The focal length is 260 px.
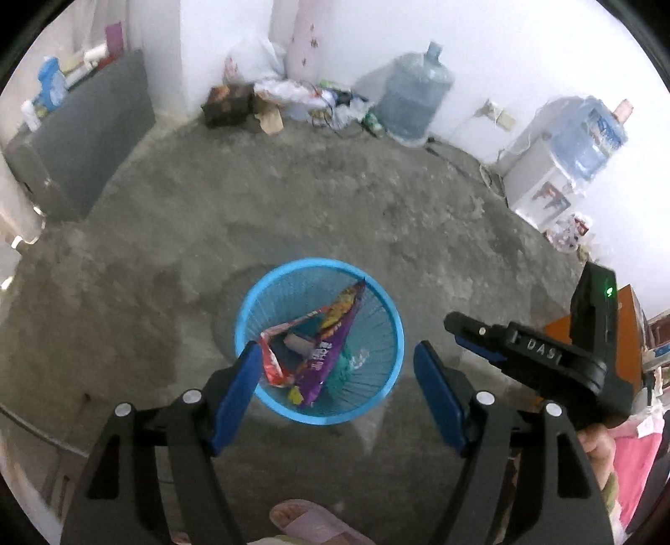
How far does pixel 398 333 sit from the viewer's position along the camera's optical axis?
348 millimetres

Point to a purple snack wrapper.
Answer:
(331, 356)

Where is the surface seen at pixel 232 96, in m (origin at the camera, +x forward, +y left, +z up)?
(0.717, 0.372, 0.697)

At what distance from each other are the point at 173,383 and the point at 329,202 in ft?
2.07

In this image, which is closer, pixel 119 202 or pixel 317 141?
pixel 119 202

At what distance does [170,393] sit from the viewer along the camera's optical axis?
0.45m

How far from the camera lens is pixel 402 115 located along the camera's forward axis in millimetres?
870

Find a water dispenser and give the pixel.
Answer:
(557, 168)

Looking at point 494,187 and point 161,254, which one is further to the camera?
point 494,187

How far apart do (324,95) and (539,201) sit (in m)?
1.08

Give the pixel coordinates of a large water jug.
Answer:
(413, 97)

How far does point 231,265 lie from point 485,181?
1.17 meters

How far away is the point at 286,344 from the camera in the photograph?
483 millimetres

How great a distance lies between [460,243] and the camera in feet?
2.58

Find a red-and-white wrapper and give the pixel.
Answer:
[272, 361]

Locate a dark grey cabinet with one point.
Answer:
(92, 138)

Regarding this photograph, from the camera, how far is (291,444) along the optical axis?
46.8cm

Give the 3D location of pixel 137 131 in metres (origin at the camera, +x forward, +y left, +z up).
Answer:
(0.663, 0.776, 0.604)

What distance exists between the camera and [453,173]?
961mm

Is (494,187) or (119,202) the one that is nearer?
(119,202)

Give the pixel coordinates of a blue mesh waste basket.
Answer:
[247, 306]

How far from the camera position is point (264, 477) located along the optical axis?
1.390 feet

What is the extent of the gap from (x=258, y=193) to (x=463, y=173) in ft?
2.94
